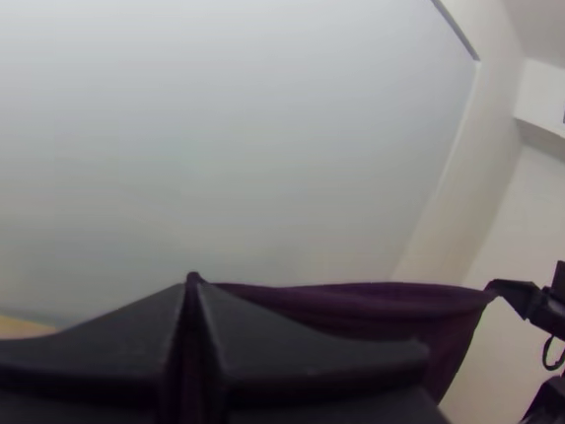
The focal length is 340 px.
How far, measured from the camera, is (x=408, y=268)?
1240 mm

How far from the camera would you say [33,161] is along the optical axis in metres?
0.49

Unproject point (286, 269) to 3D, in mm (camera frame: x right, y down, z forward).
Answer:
(14, 154, 912)

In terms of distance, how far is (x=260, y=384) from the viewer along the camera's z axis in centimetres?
4.0

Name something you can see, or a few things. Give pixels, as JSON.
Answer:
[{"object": "purple-looking cloth", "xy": [372, 311]}]

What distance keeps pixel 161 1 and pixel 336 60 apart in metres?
0.41

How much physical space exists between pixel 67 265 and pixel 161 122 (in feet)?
1.18

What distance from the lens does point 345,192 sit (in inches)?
35.61

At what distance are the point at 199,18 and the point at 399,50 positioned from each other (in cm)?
55.9

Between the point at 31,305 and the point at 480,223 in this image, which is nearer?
the point at 31,305

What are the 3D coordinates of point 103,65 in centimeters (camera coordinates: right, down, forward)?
(-30.2, -26.3, 49.8)

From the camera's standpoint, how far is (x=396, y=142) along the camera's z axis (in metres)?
0.94

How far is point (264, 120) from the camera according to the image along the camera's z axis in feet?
2.31

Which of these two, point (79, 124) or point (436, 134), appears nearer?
point (79, 124)

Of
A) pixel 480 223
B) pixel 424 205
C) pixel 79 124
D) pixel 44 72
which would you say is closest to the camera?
pixel 44 72

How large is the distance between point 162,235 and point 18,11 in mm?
542

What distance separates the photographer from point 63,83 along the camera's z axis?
1.547 ft

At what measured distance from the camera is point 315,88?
736 millimetres
